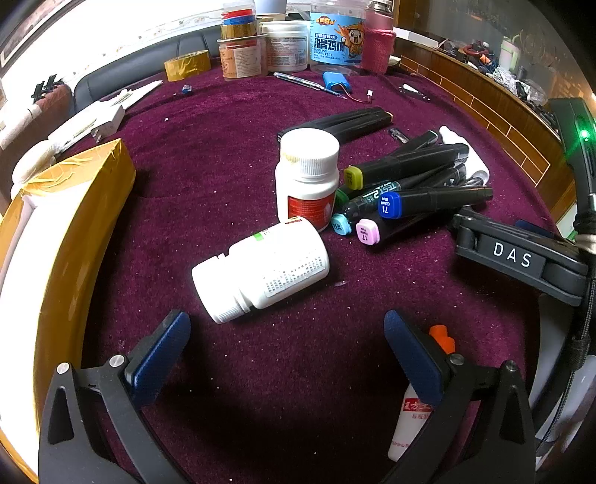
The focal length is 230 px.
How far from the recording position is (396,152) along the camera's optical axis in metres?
0.158

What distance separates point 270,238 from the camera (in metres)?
0.099

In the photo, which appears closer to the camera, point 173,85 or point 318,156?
point 318,156

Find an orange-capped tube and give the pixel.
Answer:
(417, 402)

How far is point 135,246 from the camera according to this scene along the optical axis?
0.448ft

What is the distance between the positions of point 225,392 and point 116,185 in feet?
0.551

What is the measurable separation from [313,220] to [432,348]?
0.287ft

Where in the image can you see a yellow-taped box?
(56, 238)

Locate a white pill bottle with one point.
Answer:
[261,268]

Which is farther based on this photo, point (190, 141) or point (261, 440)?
point (190, 141)

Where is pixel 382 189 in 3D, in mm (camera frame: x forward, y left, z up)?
(124, -56, 32)

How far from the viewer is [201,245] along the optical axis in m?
0.136

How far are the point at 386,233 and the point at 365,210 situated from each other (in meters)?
0.017

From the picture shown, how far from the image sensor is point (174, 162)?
18.6 cm

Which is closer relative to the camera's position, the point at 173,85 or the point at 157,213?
the point at 157,213

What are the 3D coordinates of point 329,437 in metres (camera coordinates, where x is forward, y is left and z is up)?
(0.078, -0.020, -0.091)

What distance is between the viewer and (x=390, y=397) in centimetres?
8.7

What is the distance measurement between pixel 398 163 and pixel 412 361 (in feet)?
0.369

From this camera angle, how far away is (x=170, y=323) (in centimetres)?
9.0

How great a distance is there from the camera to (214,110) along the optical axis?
0.792ft
